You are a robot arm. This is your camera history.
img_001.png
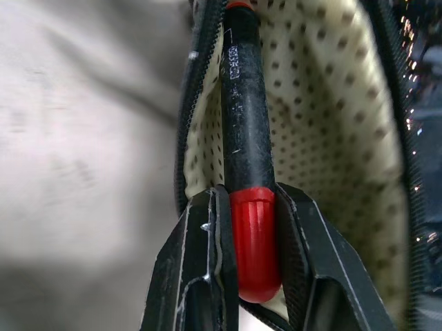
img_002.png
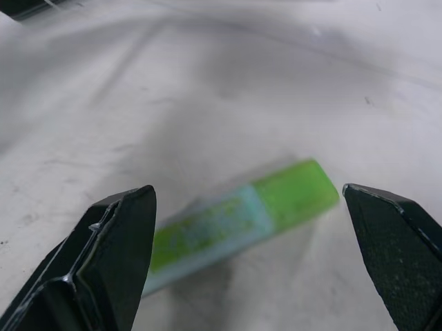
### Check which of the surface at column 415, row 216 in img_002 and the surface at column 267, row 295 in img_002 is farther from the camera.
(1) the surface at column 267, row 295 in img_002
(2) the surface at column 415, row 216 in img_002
(1)

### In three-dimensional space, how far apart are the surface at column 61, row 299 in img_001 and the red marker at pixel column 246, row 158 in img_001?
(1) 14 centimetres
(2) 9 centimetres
(2)

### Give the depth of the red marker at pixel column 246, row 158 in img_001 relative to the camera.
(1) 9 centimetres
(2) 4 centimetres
(1)

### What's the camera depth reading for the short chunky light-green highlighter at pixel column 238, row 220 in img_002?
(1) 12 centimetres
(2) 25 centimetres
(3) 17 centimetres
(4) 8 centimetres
(1)

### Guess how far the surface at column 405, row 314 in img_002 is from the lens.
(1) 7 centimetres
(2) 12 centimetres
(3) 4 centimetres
(1)

